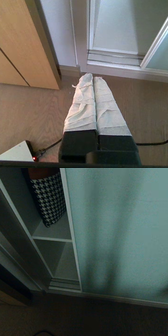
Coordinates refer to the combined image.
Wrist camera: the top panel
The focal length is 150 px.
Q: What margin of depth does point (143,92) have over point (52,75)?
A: ~154 millimetres
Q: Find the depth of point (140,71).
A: ~747 millimetres
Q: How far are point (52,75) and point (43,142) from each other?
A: ~297 millimetres
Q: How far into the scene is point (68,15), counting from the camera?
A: ~478 millimetres
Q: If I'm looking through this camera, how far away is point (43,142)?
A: ~649 millimetres
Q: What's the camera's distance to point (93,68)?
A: ~775 millimetres
